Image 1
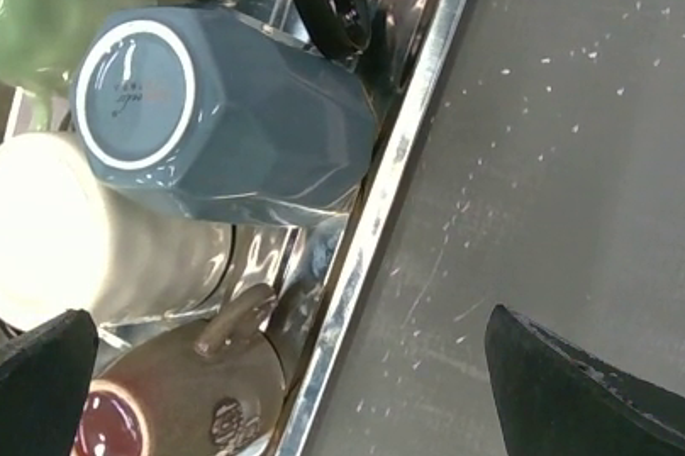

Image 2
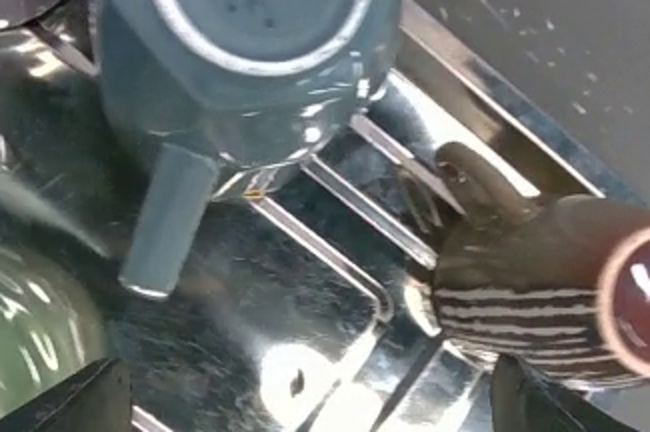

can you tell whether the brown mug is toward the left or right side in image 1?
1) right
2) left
2
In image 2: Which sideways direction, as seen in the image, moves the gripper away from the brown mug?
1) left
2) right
1
